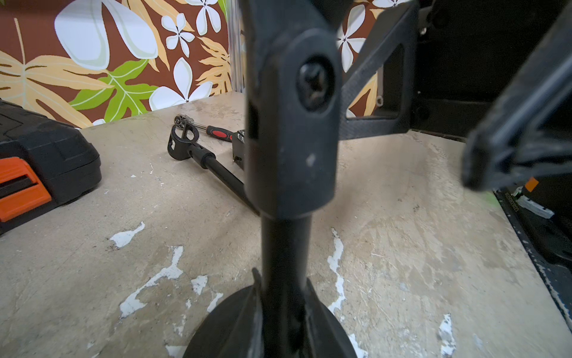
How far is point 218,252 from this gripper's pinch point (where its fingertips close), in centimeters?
12.0

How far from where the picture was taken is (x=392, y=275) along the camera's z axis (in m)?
0.189

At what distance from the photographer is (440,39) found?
0.342 feet

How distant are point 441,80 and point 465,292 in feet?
0.590

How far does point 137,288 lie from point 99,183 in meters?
0.181

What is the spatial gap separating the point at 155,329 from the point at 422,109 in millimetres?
227

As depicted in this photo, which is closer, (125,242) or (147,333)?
(147,333)

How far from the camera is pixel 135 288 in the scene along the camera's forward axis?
6.41 inches

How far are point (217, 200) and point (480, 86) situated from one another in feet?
0.820

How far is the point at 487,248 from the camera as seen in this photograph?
224 millimetres

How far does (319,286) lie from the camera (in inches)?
6.93

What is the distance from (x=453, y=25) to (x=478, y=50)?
0.055 feet

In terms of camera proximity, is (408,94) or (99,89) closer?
(408,94)

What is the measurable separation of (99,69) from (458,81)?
60.7cm

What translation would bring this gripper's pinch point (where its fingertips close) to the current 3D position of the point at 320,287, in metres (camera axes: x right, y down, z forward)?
(0.032, 0.040, 0.079)

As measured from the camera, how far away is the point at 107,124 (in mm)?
421

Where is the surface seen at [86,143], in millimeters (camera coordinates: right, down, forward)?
(-230, -35, 233)

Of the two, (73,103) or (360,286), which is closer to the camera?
(360,286)

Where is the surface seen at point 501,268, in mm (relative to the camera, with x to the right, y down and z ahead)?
(222, 88, 204)

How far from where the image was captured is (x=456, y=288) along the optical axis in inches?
7.22

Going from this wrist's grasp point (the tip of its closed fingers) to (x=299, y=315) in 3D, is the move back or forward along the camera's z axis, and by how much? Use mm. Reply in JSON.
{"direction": "back", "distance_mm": 27}

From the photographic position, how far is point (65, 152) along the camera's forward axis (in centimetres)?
21.1

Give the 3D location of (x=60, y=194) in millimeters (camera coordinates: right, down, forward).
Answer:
(-243, 19, 217)

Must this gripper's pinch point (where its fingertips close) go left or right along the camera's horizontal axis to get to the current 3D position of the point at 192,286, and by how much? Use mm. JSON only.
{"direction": "left", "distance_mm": 77}

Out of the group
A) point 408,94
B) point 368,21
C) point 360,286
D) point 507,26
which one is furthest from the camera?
point 368,21

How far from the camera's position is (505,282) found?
0.192 metres

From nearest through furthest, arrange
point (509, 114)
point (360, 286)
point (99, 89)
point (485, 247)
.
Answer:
point (509, 114)
point (360, 286)
point (485, 247)
point (99, 89)
